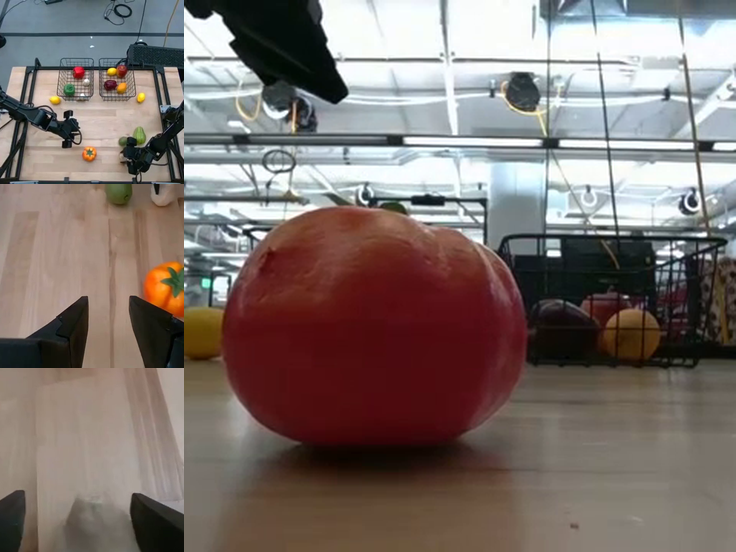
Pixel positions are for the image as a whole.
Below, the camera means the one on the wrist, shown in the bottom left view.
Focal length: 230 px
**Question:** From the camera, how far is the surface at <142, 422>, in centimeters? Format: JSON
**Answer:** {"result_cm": 16.6}

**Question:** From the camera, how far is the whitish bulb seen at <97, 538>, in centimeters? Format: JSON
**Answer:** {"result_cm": 14.0}

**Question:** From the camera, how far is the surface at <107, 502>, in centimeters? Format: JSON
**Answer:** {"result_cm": 14.7}

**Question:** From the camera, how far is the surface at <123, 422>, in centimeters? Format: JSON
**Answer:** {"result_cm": 16.7}

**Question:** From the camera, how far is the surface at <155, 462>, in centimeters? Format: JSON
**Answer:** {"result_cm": 15.5}

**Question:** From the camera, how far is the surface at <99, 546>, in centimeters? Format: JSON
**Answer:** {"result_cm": 13.8}

